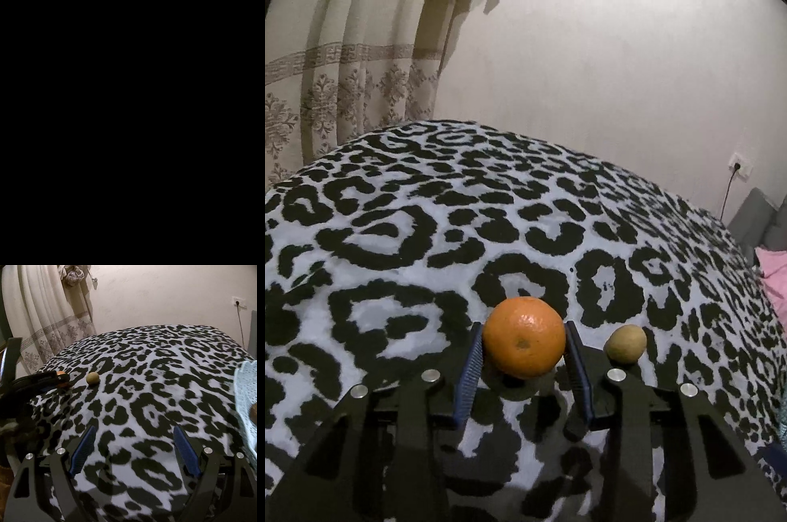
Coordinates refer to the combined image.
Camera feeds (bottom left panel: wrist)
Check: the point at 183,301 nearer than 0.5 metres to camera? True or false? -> false
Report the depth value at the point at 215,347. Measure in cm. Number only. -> 25.0
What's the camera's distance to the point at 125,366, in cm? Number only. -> 26.8
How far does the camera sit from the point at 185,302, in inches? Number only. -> 29.8
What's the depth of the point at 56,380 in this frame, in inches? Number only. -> 7.0
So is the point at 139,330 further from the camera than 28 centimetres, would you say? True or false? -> true
